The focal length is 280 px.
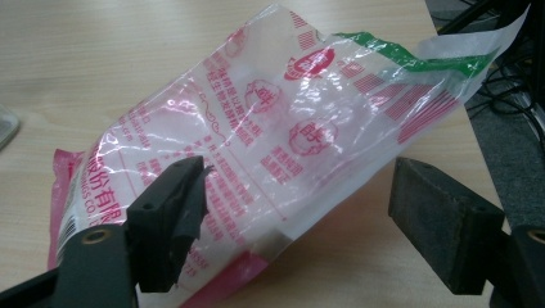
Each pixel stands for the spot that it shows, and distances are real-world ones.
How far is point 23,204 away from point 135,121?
0.127 meters

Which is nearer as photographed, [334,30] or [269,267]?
[269,267]

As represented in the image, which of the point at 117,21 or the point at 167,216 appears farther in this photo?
the point at 117,21

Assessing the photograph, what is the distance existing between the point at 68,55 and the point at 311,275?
370mm

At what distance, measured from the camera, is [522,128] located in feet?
3.152

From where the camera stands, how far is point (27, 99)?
0.281 metres

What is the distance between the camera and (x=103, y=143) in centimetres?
13.5

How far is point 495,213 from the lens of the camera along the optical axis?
0.062 metres

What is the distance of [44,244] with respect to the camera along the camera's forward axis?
0.171 m

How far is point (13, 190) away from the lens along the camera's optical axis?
204 millimetres

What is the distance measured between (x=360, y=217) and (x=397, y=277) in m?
0.033

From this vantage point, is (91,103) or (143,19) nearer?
(91,103)

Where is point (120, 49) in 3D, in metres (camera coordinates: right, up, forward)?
(-0.172, 0.120, 0.315)

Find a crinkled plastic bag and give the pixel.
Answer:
[276,135]

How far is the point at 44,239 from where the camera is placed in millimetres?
173

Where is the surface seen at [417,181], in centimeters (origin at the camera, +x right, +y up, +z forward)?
(4.4, -0.8, 8.3)

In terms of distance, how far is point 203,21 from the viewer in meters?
0.323
